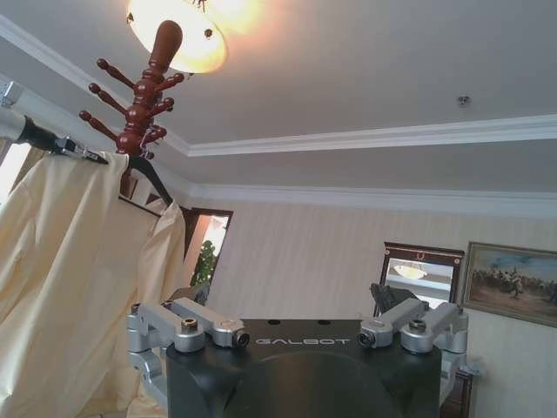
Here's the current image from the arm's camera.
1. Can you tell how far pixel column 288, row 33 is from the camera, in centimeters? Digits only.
218.0
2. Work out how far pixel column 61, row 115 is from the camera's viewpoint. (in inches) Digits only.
160.9
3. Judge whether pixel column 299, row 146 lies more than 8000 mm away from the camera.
Nope.
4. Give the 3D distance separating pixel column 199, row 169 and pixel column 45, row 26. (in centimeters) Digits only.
246.3
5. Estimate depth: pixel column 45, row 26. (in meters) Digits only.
2.790
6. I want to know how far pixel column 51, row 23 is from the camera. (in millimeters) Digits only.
2729
